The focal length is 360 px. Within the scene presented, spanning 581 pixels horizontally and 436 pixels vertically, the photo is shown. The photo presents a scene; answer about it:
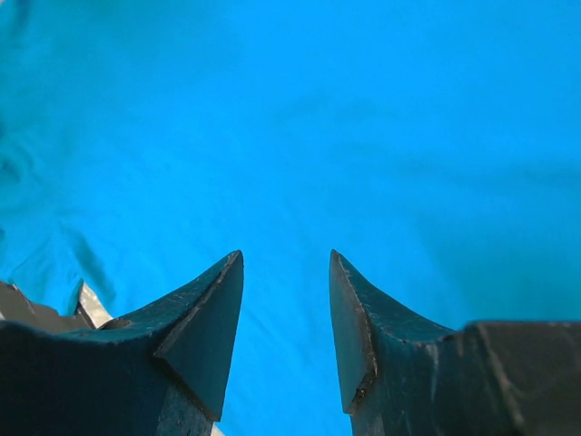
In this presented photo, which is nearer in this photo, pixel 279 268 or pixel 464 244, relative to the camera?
pixel 464 244

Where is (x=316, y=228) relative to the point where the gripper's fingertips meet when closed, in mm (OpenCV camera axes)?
(20, -9, 126)

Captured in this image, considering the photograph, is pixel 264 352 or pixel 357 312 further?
pixel 264 352

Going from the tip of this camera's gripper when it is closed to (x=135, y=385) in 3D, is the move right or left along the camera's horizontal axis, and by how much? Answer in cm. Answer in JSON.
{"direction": "left", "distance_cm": 2.0}

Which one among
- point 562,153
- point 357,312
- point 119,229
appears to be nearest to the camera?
point 357,312

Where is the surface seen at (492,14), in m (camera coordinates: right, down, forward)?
(0.118, -0.122, 0.215)

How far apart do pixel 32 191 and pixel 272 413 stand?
13.73 inches

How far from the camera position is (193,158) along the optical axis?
308mm

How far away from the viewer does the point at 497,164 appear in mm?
225

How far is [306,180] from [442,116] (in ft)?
0.342

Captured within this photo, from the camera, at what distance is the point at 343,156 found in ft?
0.854

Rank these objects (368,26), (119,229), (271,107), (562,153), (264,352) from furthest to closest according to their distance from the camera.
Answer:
(119,229) → (264,352) → (271,107) → (368,26) → (562,153)

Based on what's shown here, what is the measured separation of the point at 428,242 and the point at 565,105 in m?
0.114

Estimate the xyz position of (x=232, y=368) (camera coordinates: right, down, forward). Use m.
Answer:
(-0.059, 0.138, 0.323)

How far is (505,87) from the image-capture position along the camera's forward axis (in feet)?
0.714

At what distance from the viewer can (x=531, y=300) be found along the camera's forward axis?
22.7cm

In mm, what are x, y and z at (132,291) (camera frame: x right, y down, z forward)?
(-165, 75, 354)

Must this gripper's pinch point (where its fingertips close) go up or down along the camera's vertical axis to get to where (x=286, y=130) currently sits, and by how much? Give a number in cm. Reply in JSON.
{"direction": "up", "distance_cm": 8.4}

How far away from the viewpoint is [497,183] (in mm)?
226

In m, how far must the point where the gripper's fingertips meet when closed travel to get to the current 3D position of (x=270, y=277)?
0.151

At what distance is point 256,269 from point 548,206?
8.36 inches

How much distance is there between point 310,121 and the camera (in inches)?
10.45

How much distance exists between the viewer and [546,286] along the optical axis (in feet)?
0.733

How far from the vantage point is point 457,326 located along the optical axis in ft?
0.809

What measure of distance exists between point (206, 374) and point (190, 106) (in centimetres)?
25.9

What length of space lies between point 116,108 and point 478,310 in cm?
34.8

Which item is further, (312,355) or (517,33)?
(312,355)
